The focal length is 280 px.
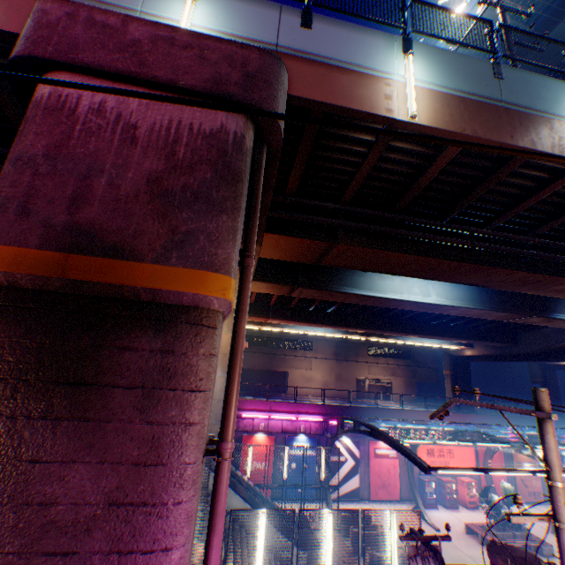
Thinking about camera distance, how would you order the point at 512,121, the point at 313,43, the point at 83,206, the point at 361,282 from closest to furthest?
the point at 83,206 < the point at 313,43 < the point at 512,121 < the point at 361,282

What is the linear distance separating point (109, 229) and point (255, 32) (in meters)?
5.54

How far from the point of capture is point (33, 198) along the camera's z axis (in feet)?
12.0

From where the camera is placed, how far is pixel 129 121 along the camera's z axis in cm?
419

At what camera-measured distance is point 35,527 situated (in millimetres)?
2846

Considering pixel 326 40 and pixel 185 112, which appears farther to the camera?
pixel 326 40

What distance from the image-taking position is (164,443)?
3.23 metres

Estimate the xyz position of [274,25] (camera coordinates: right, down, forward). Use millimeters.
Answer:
(-166, -5708, 6266)

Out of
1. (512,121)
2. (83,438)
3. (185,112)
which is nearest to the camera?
(83,438)

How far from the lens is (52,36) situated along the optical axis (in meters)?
4.25

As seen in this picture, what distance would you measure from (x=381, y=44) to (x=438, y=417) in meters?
9.15

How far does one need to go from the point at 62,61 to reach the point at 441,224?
10.2 metres

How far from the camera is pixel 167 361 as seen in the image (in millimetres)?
3465

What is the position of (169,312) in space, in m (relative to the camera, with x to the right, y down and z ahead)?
(-1.44, 0.38, 3.62)

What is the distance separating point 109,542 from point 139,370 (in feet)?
5.57

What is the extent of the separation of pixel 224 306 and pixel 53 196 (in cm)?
265

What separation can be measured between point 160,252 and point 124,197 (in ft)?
3.09

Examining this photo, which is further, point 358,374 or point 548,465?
point 358,374

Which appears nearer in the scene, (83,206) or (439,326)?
(83,206)

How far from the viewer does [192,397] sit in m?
3.44

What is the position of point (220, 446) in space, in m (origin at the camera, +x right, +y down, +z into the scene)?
(-0.82, 2.15, 3.71)

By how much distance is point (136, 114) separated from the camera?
424 centimetres

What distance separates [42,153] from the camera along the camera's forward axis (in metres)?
3.83
